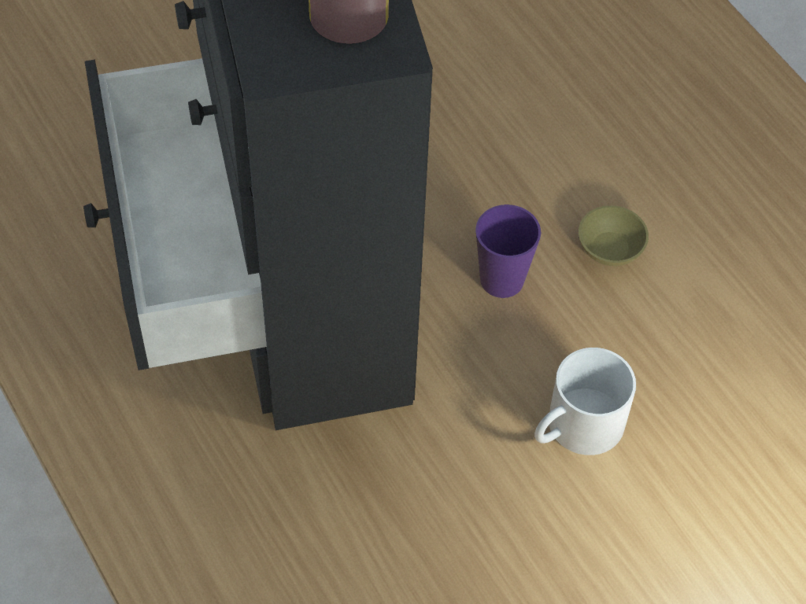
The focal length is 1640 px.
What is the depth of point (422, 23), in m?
2.27
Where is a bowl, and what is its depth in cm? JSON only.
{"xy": [613, 235], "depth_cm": 207.5}
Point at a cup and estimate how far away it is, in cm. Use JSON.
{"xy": [506, 239], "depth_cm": 201.7}
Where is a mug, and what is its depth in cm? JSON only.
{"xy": [589, 392], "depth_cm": 194.8}
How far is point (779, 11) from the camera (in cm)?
335.1
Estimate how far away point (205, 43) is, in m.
1.69
